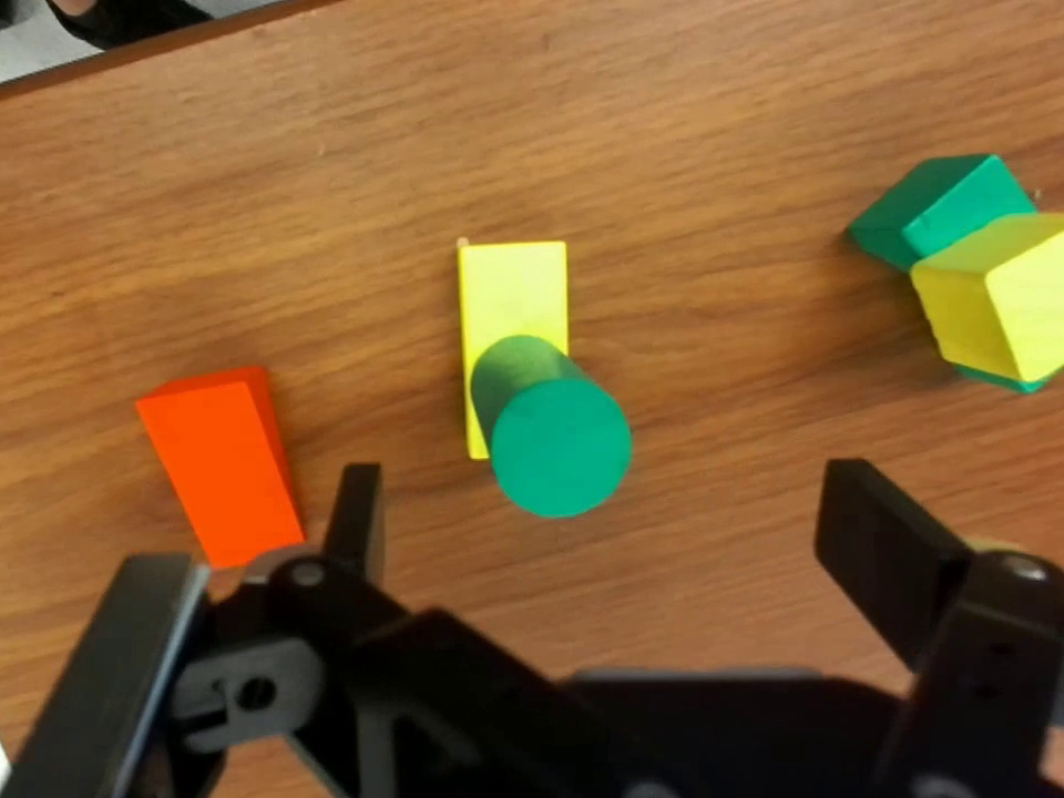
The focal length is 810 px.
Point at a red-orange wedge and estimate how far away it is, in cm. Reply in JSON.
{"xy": [225, 478], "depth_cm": 23.0}
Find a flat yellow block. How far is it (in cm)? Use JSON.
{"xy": [517, 290], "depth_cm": 22.2}
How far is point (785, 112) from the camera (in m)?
0.225
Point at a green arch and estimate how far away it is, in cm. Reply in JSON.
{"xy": [951, 205], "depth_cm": 20.4}
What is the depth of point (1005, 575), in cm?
11.5
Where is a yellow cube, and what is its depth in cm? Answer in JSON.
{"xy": [1051, 290], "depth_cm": 18.2}
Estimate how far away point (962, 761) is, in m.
0.072
